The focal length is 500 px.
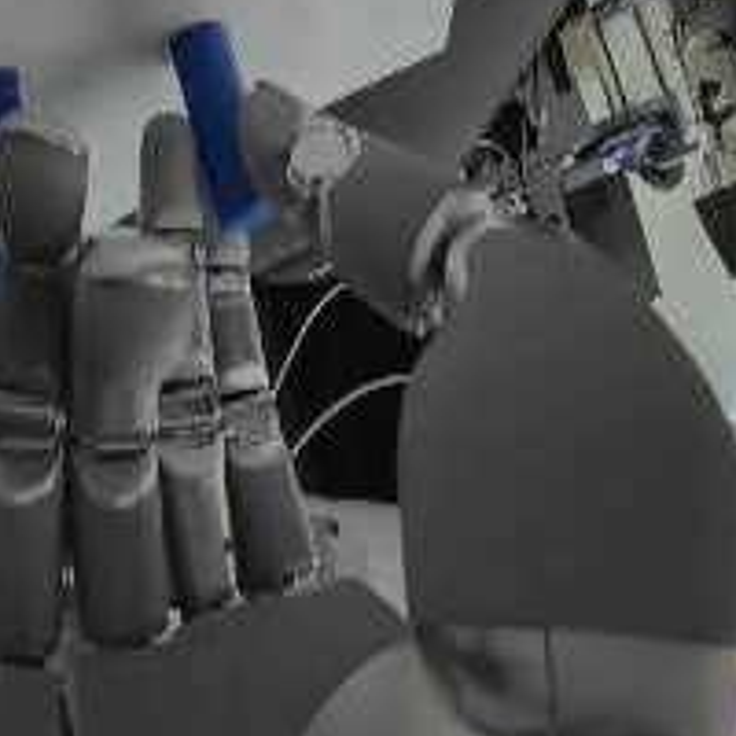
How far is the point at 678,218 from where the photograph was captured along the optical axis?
2.897 meters

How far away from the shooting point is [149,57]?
0.112 m

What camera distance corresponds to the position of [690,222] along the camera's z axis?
2.880 m

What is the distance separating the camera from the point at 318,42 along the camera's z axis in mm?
150

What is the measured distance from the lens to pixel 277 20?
127 mm

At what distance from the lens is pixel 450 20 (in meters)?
0.180

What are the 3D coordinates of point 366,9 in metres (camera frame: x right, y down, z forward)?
(0.001, -0.093, 0.144)

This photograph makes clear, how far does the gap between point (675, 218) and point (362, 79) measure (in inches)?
136.59

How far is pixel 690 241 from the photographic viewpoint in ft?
9.528

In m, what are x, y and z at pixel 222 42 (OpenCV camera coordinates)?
(-0.036, -0.065, 0.108)

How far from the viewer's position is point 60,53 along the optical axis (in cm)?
9.0

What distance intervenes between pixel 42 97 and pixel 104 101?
0.069ft

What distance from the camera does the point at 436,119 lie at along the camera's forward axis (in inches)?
12.35

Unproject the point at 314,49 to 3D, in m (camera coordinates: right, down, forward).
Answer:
(-0.017, -0.087, 0.153)
